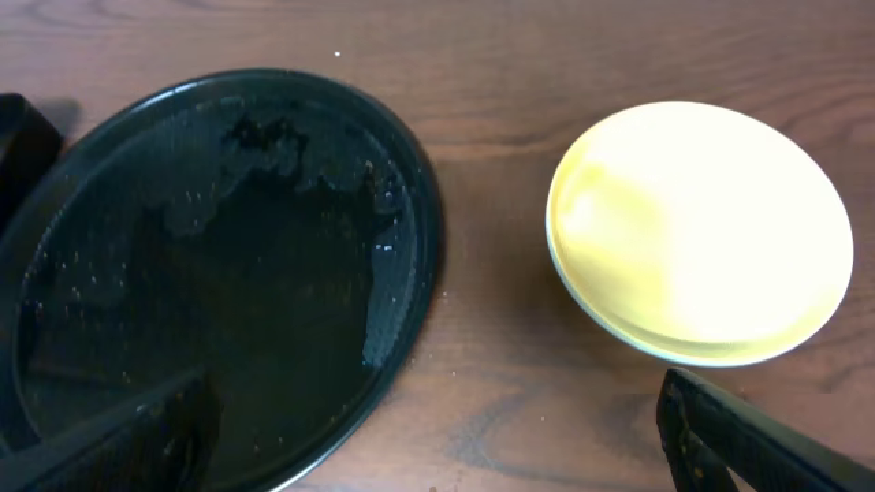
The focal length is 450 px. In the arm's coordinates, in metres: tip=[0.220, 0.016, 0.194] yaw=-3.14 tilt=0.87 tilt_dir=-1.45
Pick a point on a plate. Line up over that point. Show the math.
Plate: pixel (274, 315)
Where the gripper would land: (477, 436)
Error right in the picture ~ -0.146 m
Error up in the picture ~ 0.081 m
Picture right, in the arm's axes = (cos(yaw), sin(yaw)) = (cos(-3.14), sin(-3.14)) = (-1.000, -0.002)
Picture up, in the arm's axes = (-sin(yaw), cos(yaw)) = (0.002, -1.000)
Move = error right * picture right + error up * picture up = -0.146 * (-1.000, -0.002) + 0.081 * (0.002, -1.000) = (0.146, -0.081) m
Goal = tip + move = (0.220, 0.016) + (0.146, -0.081) = (0.366, -0.065) m
Distance to move = sqrt(0.146**2 + (-0.081)**2) = 0.167 m
Lined up before moving (within 0.02 m)? 0.167 >= 0.02, so no
